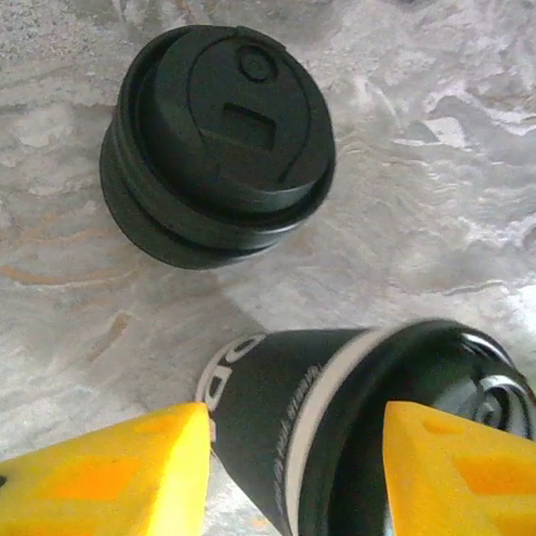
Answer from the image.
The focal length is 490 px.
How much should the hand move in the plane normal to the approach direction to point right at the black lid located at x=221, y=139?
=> 2.6 cm to the left / 3.2 cm up
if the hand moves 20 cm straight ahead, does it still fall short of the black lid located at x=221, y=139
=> nope
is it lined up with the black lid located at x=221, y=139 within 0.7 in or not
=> nope
